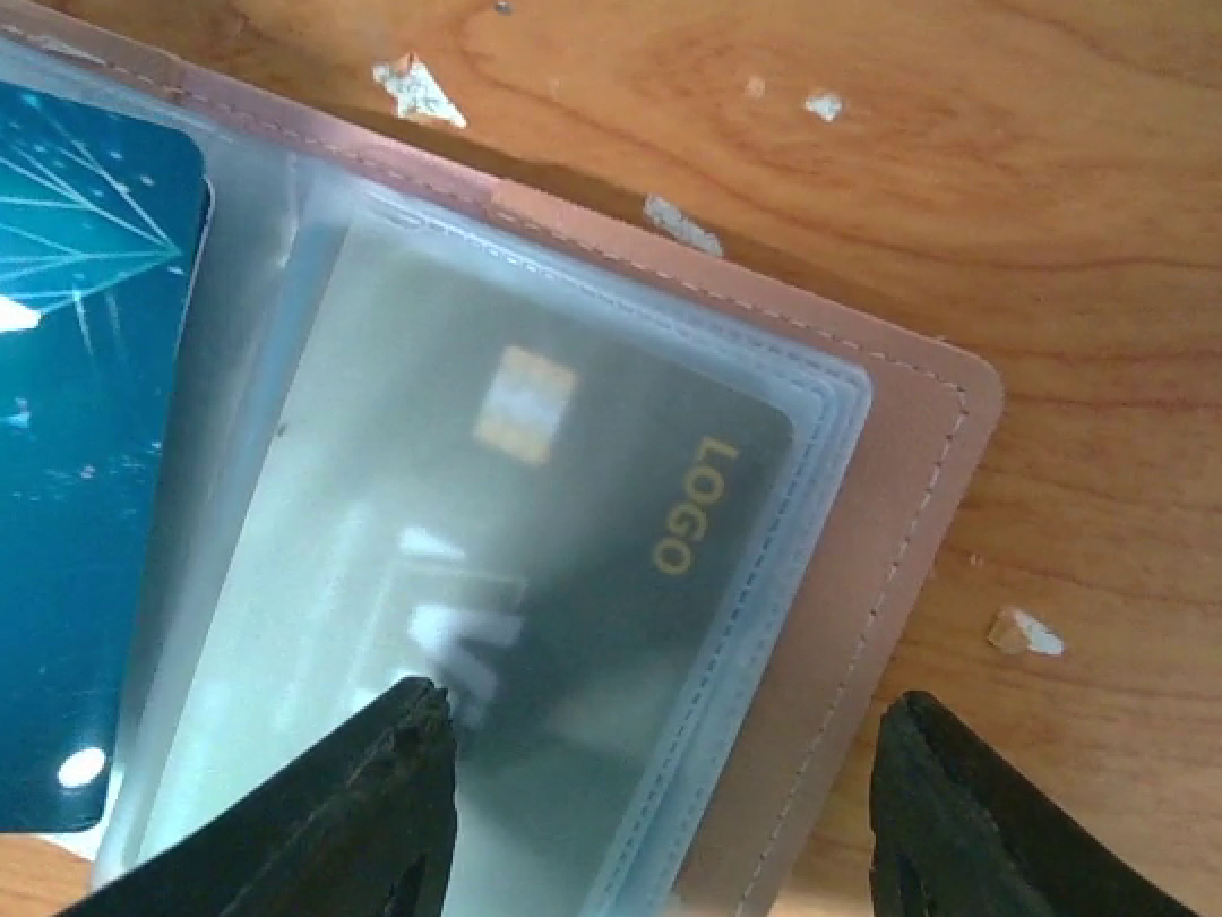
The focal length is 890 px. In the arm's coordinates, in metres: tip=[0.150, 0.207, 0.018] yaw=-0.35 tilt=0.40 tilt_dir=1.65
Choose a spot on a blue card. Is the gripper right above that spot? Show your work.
Blue card: pixel (39, 453)
Where the gripper would land: (686, 693)
Offset right in the image ≈ -0.065 m
Offset up in the image ≈ 0.030 m
Image right, in the arm's axes = (cos(yaw), sin(yaw)) = (cos(-0.35), sin(-0.35)) = (0.939, -0.343)
Image up, in the arm's axes = (-sin(yaw), cos(yaw)) = (0.343, 0.939)
Move = offset right × image right + offset up × image up = -0.065 × (0.939, -0.343) + 0.030 × (0.343, 0.939) = (-0.051, 0.050) m
New position = tip + move = (0.150, 0.207) + (-0.051, 0.050) = (0.099, 0.257) m
Distance to move = √((-0.051)² + 0.050²) = 0.071 m
Lined up (within 0.02 m)? 0.071 ≥ 0.02, so no
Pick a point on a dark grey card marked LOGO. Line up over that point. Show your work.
Dark grey card marked LOGO: pixel (596, 542)
Where the gripper would land: (686, 693)
Offset right in the image ≈ -0.010 m
Offset up in the image ≈ 0.018 m
Image right, in the arm's axes = (cos(yaw), sin(yaw)) = (cos(-0.35), sin(-0.35)) = (0.939, -0.343)
Image up, in the arm's axes = (-sin(yaw), cos(yaw)) = (0.343, 0.939)
Move = offset right × image right + offset up × image up = -0.010 × (0.939, -0.343) + 0.018 × (0.343, 0.939) = (-0.003, 0.020) m
New position = tip + move = (0.150, 0.207) + (-0.003, 0.020) = (0.147, 0.227) m
Distance to move = √((-0.003)² + 0.020²) = 0.02022 m
Already lined up (within 0.02 m)? 0.02022 ≥ 0.02, so no
